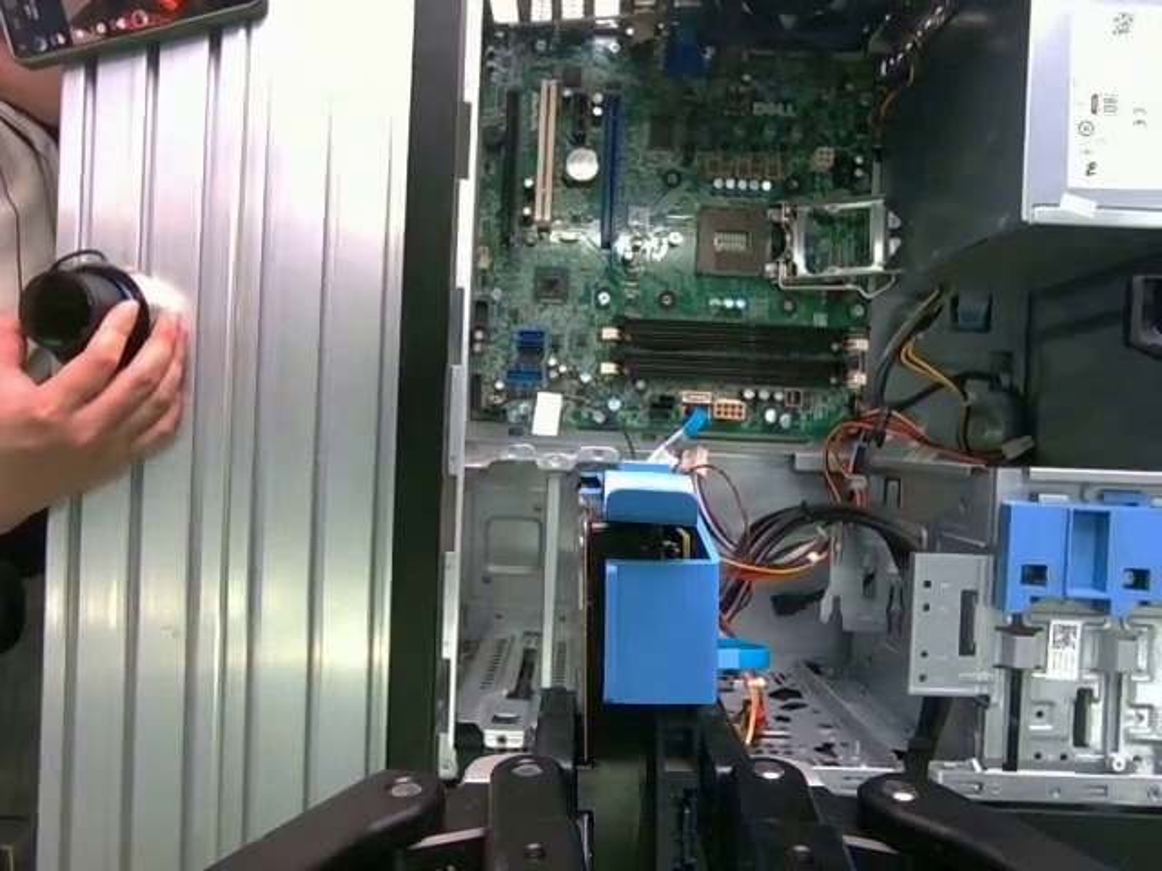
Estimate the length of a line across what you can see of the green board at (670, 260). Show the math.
True size ≈ 21.9 cm
Opposite edges: (662, 431), (680, 77)
Size in pixels = √((680 − 662)² + (431 − 77)²) = 354 px
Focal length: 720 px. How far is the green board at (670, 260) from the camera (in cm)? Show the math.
Distance from the camera = focal length × true size ÷ size in pixels = 720 × 21.9 ÷ 354 = 44.5 cm
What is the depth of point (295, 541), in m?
0.462
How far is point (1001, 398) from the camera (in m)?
0.450
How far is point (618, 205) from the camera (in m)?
0.441
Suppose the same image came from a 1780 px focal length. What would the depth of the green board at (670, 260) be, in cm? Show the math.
Distance from the camera = focal length × true size ÷ size in pixels = 1780 × 21.9 ÷ 354 = 110.1 cm
